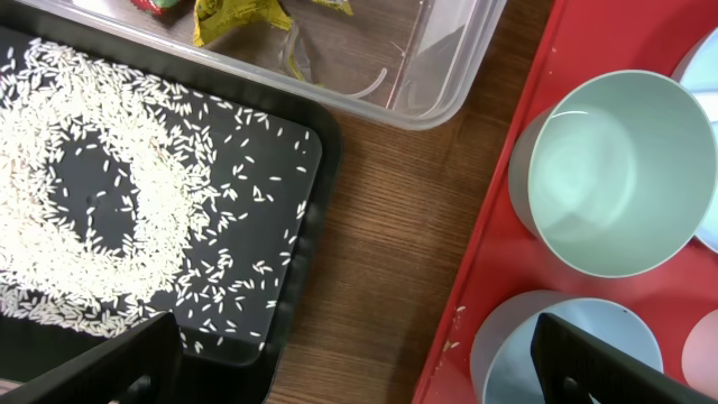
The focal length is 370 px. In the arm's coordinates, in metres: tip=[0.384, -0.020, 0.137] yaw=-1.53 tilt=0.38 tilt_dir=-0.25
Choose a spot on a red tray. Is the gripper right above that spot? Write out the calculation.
Red tray: at (607, 35)
Where the gripper would land: (332, 234)
Offset right in the picture ≈ 0.185 m
Offset up in the picture ≈ 0.136 m
Picture right, in the arm's axes = (cos(yaw), sin(yaw)) = (cos(-1.53), sin(-1.53)) = (0.041, -0.999)
Picture up, in the arm's axes = (-sin(yaw), cos(yaw)) = (0.999, 0.041)
Move = offset right · picture right + offset up · picture up = 0.185 · (0.041, -0.999) + 0.136 · (0.999, 0.041) = (0.143, -0.179) m
Target = tip + move = (0.384, -0.020) + (0.143, -0.179) = (0.527, -0.199) m
Length of the move = √(0.143² + (-0.179)²) = 0.229 m
Lined up (within 0.02 m)? 0.229 ≥ 0.02, so no
